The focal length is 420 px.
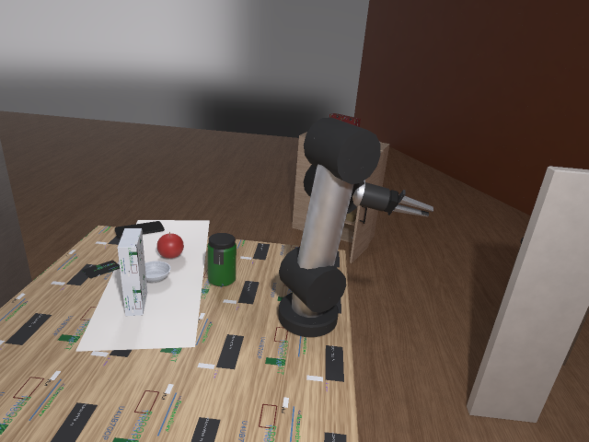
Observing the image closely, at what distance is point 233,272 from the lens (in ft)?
3.627

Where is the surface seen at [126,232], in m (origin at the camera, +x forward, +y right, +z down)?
(0.957, -0.384, 0.026)

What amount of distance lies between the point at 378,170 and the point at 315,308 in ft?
5.984

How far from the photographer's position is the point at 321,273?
2.931 ft

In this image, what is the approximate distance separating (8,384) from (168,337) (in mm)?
295

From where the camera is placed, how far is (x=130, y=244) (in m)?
0.909

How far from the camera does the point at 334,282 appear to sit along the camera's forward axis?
922 millimetres

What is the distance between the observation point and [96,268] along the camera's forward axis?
1142 millimetres

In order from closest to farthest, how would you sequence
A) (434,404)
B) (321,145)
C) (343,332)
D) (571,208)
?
(321,145) < (343,332) < (571,208) < (434,404)

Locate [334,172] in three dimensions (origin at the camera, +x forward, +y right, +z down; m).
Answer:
(0.819, 0.078, -0.094)

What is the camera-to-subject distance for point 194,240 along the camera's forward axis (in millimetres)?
1326

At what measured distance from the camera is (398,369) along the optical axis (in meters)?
1.849

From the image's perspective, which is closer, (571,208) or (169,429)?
(169,429)

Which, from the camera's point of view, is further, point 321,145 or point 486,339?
point 486,339

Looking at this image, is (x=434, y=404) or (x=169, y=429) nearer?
(x=169, y=429)

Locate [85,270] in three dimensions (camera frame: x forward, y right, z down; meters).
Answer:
(1.130, -0.565, 0.133)

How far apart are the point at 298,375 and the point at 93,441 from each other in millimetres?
377

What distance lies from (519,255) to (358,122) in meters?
1.528

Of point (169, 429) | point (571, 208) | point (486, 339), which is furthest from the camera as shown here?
point (486, 339)

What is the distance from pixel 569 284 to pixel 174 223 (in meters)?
1.327

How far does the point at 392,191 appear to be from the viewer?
107.6 cm

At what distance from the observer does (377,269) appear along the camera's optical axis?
2621 millimetres

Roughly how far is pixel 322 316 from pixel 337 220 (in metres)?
0.242
